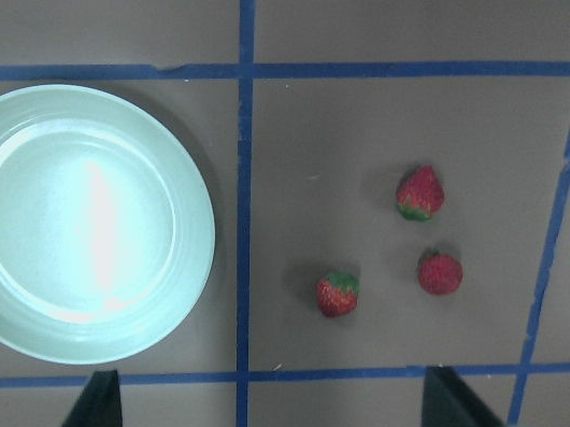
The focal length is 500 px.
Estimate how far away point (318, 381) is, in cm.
42.3
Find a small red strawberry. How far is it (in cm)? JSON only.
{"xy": [339, 287], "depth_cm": 36.8}
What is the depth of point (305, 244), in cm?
38.2
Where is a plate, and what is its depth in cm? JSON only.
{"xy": [69, 215], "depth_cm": 36.1}
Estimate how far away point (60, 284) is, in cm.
37.7
